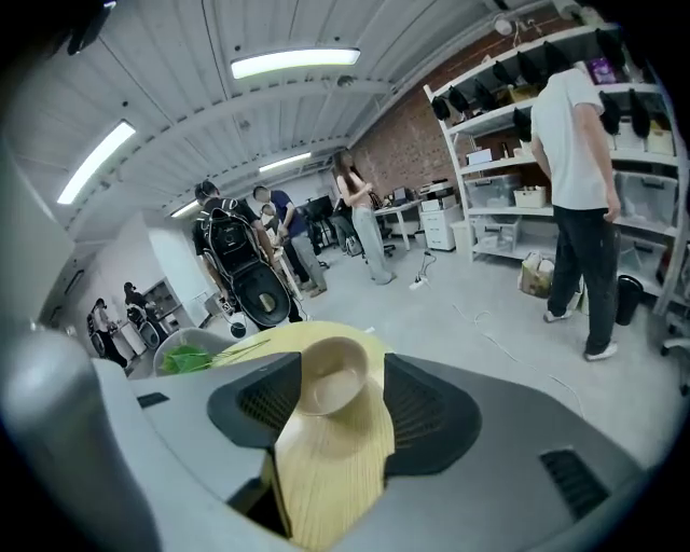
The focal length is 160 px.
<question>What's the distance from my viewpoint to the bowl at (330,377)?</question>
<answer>Close to 0.23 m.</answer>
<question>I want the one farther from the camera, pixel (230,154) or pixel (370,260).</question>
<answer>The farther one is pixel (230,154).</answer>
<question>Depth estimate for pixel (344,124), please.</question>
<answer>About 2.97 m from the camera.</answer>
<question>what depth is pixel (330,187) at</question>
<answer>The depth is 5.27 m.</answer>
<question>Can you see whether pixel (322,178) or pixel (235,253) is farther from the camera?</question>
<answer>Pixel (322,178) lies farther out.</answer>
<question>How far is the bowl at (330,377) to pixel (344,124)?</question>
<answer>Close to 4.56 m.</answer>
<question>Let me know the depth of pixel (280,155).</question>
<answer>Somewhere near 3.32 m.</answer>
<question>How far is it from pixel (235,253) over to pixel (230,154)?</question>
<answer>Close to 3.04 m.</answer>
